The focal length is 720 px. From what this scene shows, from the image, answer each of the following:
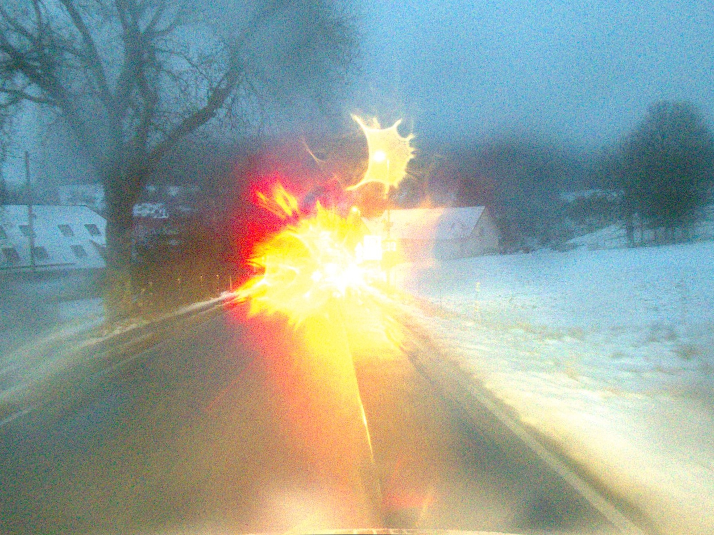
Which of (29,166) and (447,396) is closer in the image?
(447,396)

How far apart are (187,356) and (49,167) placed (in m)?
17.5

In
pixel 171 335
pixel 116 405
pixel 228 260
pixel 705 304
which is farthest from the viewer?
pixel 228 260

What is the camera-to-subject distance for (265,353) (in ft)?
37.1

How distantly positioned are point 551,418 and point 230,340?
8383 mm

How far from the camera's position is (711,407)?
7.51 meters

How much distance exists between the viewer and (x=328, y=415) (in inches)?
275

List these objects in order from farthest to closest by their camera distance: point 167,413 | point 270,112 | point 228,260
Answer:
1. point 228,260
2. point 270,112
3. point 167,413

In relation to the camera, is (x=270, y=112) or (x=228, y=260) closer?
(x=270, y=112)

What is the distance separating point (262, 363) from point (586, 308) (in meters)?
15.7

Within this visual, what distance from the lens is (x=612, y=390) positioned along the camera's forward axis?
8.10m

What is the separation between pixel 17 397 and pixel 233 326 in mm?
7884

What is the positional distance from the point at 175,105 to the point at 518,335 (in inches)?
504

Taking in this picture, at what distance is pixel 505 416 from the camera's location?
6.83m

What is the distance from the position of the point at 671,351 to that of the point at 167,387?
8.85 meters

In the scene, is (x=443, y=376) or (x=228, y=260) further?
(x=228, y=260)

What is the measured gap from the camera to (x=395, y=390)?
8147mm

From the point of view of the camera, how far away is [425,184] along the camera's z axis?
164ft

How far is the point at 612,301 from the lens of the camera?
25.4 meters

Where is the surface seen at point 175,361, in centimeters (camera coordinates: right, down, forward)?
(-270, 134, 1071)

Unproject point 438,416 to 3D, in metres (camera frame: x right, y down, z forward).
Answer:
(0.77, 1.34, 6.81)

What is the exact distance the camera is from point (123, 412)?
23.5ft

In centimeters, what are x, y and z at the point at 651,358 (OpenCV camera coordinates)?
(503, 149, 1234)
